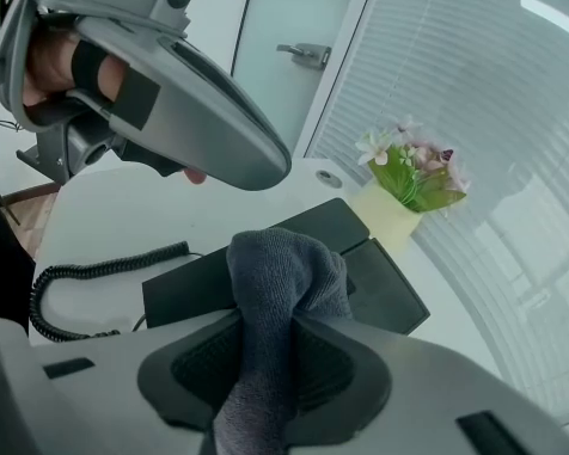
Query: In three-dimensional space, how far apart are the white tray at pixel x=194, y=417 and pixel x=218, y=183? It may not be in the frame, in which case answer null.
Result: null
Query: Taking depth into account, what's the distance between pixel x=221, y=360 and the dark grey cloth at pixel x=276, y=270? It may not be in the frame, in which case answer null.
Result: 5.4 centimeters
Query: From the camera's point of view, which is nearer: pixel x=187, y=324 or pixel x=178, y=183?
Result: pixel x=187, y=324
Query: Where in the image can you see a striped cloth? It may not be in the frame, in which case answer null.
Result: null
